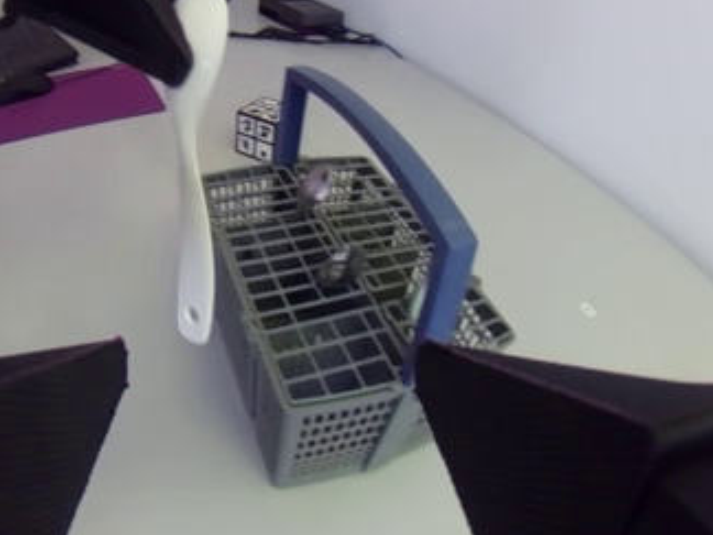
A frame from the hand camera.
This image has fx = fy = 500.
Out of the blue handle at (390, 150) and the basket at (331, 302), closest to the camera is the blue handle.
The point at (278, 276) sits 301 millimeters from the camera.
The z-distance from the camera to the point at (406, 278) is 317 millimeters.
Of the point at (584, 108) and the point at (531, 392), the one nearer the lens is the point at (531, 392).
